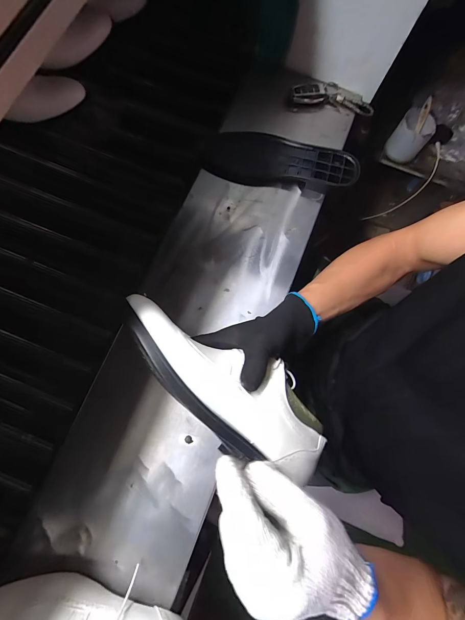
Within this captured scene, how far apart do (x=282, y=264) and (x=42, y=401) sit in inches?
18.25

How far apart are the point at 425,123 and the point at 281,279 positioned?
676mm

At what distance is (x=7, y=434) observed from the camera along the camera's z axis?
463 millimetres

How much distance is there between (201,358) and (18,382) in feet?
1.232

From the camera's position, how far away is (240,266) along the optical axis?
0.506 metres

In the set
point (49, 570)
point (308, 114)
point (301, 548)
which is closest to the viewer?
point (301, 548)

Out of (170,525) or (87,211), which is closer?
(170,525)

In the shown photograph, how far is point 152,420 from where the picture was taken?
17.54 inches

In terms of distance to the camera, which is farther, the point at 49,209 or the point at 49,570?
the point at 49,209

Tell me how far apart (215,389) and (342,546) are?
0.162 metres

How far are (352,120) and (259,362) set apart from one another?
559mm

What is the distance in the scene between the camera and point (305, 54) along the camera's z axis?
562 mm

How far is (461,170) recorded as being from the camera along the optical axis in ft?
2.730

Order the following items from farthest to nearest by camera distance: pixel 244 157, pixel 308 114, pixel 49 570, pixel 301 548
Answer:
pixel 308 114
pixel 244 157
pixel 49 570
pixel 301 548

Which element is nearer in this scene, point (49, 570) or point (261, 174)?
point (49, 570)

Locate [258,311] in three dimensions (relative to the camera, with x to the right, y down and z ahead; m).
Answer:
(0.043, 0.002, 0.490)

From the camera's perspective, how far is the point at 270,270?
509 millimetres

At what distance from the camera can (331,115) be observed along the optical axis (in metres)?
0.589

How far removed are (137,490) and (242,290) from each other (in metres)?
0.342

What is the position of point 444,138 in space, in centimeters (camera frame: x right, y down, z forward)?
(59.6, -48.3, 82.0)

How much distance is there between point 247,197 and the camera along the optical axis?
532 mm

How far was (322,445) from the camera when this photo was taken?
361 mm

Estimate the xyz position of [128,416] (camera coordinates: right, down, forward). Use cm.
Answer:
(-16.1, 16.4, 44.8)
